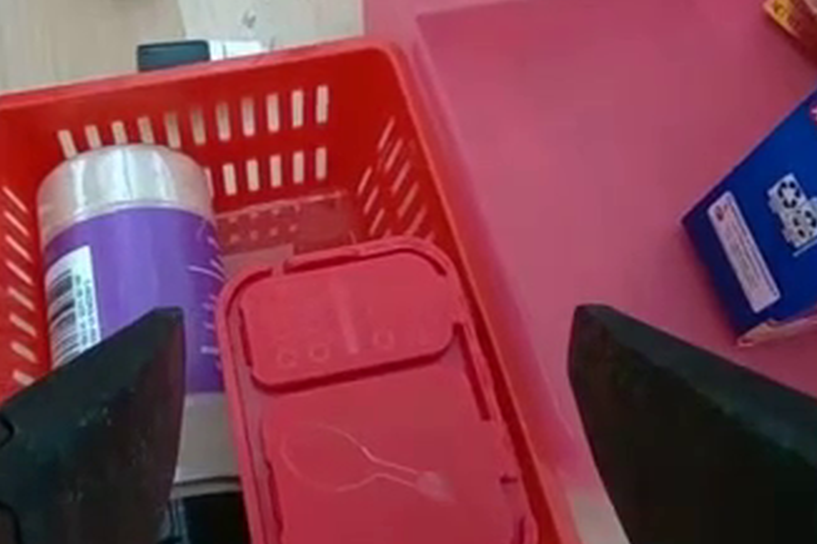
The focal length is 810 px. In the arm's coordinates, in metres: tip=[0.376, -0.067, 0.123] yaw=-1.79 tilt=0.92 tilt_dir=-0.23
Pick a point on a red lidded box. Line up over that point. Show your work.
Red lidded box: pixel (367, 409)
Spot straight below the gripper: (354, 422)
Gap right in the image ≈ 0.002 m
Gap up in the image ≈ 0.001 m
Image right, in the arm's axes = (cos(yaw), sin(yaw)) = (cos(-1.79), sin(-1.79)) = (-0.217, -0.976)
Image up, in the arm's axes = (-sin(yaw), cos(yaw)) = (0.976, -0.217)
Move = gap right × image right + gap up × image up = 0.002 × (-0.217, -0.976) + 0.001 × (0.976, -0.217) = (0.001, -0.002) m
Target = tip + move = (0.376, -0.067) + (0.001, -0.002) = (0.377, -0.069) m
Length of the move = √(0.001² + (-0.002)²) = 0.002 m
Lined up before moving (within 0.02 m)? 0.002 < 0.02, so yes
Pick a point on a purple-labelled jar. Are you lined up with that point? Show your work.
Purple-labelled jar: pixel (106, 287)
Spot straight below the gripper: (354, 422)
Gap right in the image ≈ -0.054 m
Gap up in the image ≈ 0.042 m
Image right, in the arm's axes = (cos(yaw), sin(yaw)) = (cos(-1.79), sin(-1.79)) = (-0.217, -0.976)
Image up, in the arm's axes = (-sin(yaw), cos(yaw)) = (0.976, -0.217)
Move = gap right × image right + gap up × image up = -0.054 × (-0.217, -0.976) + 0.042 × (0.976, -0.217) = (0.053, 0.044) m
Target = tip + move = (0.376, -0.067) + (0.053, 0.044) = (0.429, -0.023) m
Length of the move = √(0.053² + 0.044²) = 0.069 m
Lined up (within 0.02 m)? 0.069 ≥ 0.02, so no
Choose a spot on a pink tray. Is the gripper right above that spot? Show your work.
Pink tray: pixel (592, 71)
Spot straight below the gripper: (354, 422)
Gap right in the image ≈ 0.095 m
Gap up in the image ≈ 0.148 m
Image right, in the arm's axes = (cos(yaw), sin(yaw)) = (cos(-1.79), sin(-1.79)) = (-0.217, -0.976)
Image up, in the arm's axes = (-sin(yaw), cos(yaw)) = (0.976, -0.217)
Move = gap right × image right + gap up × image up = 0.095 × (-0.217, -0.976) + 0.148 × (0.976, -0.217) = (0.124, -0.125) m
Target = tip + move = (0.376, -0.067) + (0.124, -0.125) = (0.500, -0.192) m
Length of the move = √(0.124² + (-0.125)²) = 0.176 m
Lined up (within 0.02 m)? 0.176 ≥ 0.02, so no
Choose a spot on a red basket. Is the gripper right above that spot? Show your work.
Red basket: pixel (354, 156)
Spot straight below the gripper: (354, 422)
Gap right in the image ≈ 0.007 m
Gap up in the image ≈ 0.096 m
Image right, in the arm's axes = (cos(yaw), sin(yaw)) = (cos(-1.79), sin(-1.79)) = (-0.217, -0.976)
Image up, in the arm's axes = (-sin(yaw), cos(yaw)) = (0.976, -0.217)
Move = gap right × image right + gap up × image up = 0.007 × (-0.217, -0.976) + 0.096 × (0.976, -0.217) = (0.092, -0.028) m
Target = tip + move = (0.376, -0.067) + (0.092, -0.028) = (0.468, -0.095) m
Length of the move = √(0.092² + (-0.028)²) = 0.096 m
Lined up (within 0.02 m)? 0.096 ≥ 0.02, so no
